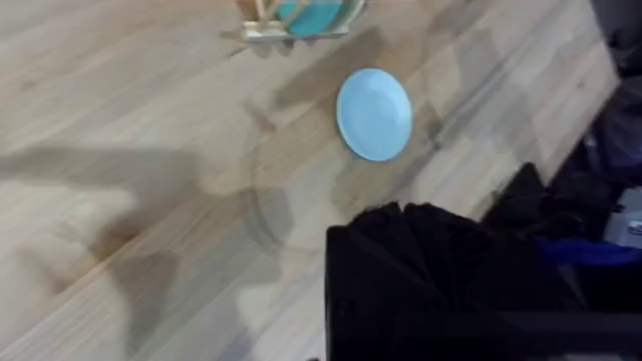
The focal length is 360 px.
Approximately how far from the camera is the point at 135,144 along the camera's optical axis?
1.064ft

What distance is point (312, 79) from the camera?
41.7 centimetres

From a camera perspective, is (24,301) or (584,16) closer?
(24,301)

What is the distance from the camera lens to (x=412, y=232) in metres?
0.17

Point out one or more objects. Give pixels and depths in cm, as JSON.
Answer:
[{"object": "blue plate", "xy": [373, 113], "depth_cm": 45.2}]

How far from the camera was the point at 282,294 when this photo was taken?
38.6 cm

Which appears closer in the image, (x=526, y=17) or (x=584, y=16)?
(x=526, y=17)

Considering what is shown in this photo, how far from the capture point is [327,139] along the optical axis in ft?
1.39

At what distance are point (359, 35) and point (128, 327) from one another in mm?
399

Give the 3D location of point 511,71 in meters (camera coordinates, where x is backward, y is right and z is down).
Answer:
(-0.604, 0.319, -0.186)

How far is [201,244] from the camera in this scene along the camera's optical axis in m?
0.35

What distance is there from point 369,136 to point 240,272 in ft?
0.72

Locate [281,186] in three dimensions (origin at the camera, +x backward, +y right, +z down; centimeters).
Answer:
(-39.2, -3.9, 0.2)

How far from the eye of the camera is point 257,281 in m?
0.37

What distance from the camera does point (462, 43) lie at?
547 mm

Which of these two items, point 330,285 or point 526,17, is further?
point 526,17

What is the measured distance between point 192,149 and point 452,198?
14.25 inches

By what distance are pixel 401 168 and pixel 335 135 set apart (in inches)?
4.24
